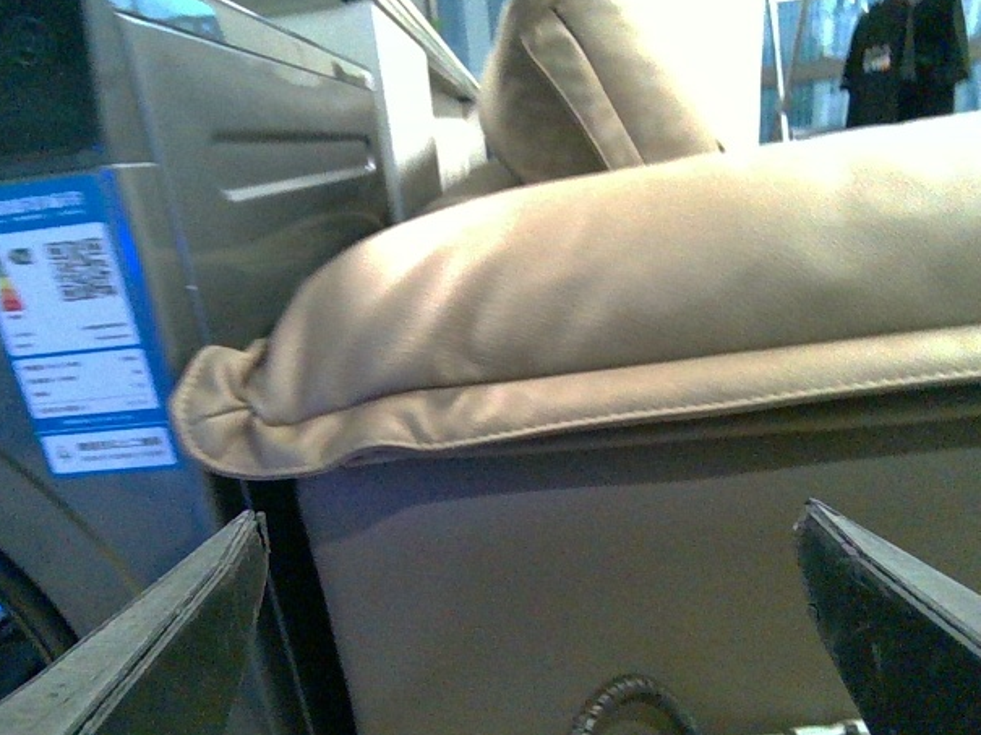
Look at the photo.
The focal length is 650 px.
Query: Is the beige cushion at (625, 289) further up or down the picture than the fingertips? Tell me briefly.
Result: In the picture, the beige cushion at (625, 289) appears further up.
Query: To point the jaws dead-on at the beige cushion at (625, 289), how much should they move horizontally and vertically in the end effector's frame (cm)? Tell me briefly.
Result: You'd move 6.2cm right and 3.8cm down.
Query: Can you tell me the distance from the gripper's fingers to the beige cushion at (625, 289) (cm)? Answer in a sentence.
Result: The gap between the jaw tips and the beige cushion at (625, 289) is about 20.1cm.
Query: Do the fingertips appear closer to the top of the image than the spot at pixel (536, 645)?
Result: Yes.
